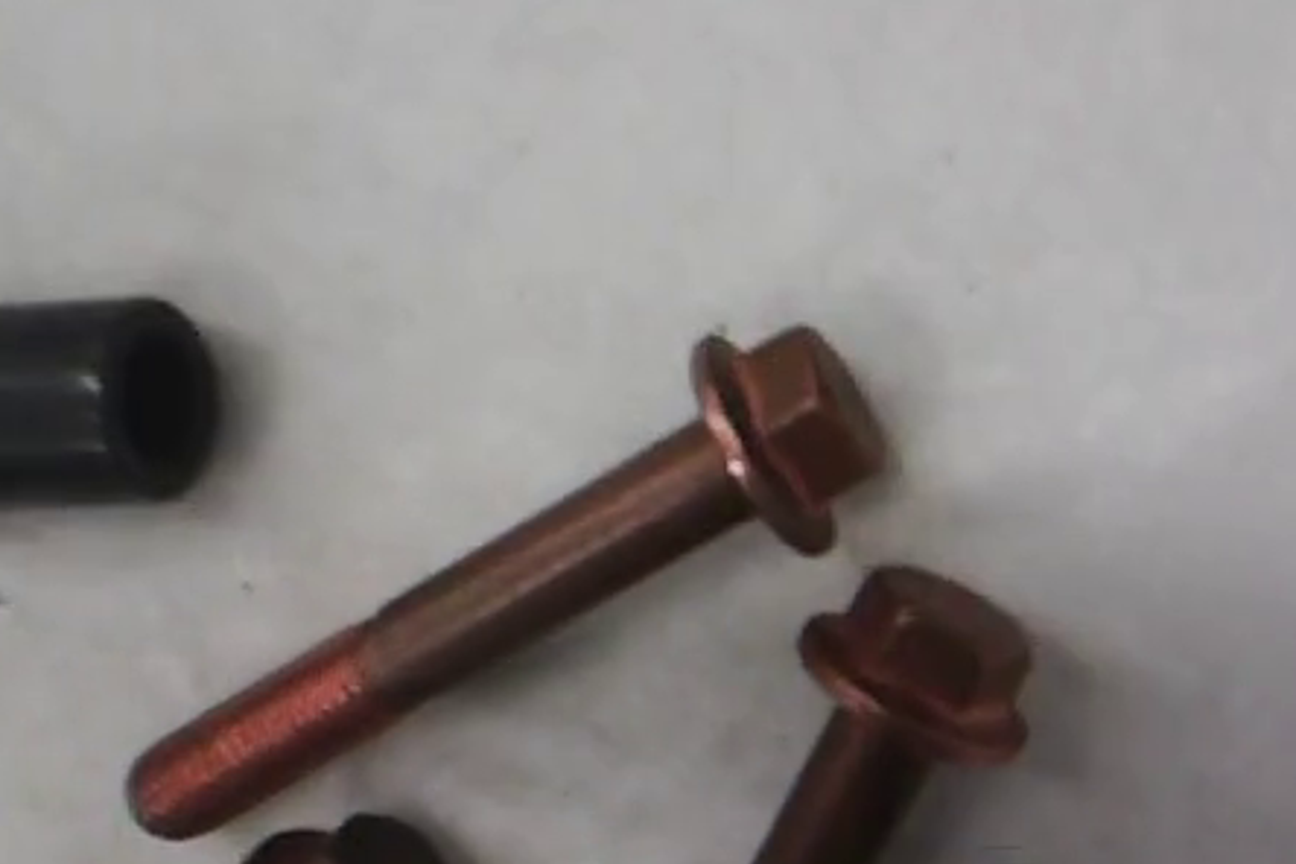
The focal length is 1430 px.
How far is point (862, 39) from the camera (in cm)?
11.4
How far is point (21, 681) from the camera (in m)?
0.128
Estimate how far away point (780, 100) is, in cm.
11.5
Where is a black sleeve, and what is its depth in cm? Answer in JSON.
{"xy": [36, 398], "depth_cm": 11.0}
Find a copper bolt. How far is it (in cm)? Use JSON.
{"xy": [918, 664], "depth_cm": 11.3}
